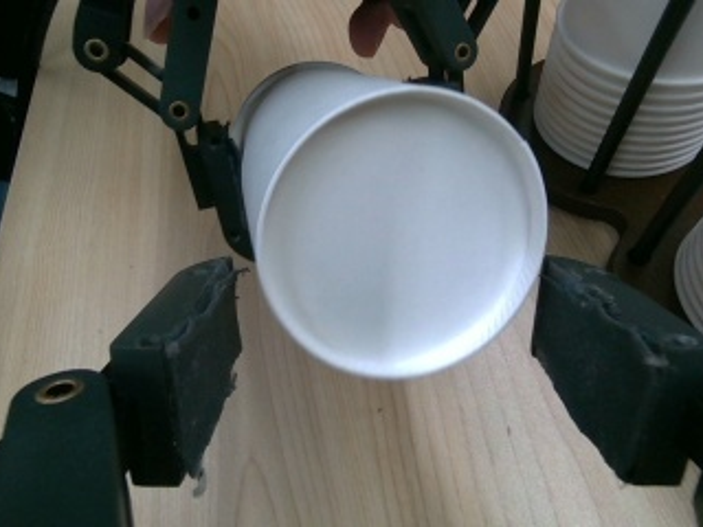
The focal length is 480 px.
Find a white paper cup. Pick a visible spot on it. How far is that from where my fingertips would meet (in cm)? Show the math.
Where the fingertips would meet: pixel (385, 299), depth ≈ 11.2 cm
White paper cup: pixel (396, 198), depth ≈ 9.1 cm
Forward = object depth − fingertip depth = 9.1 − 11.2 = -2.1 cm
Right of the fingertips ≈ 0.0 cm
Down from the fingertips ≈ -2.1 cm
Total distance = √(forward² + right² + down²) = √((-2.1)² + 0.0² + (-2.1)²) = 3.0 cm
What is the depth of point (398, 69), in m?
0.278
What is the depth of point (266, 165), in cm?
9.5
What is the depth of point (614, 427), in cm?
7.4
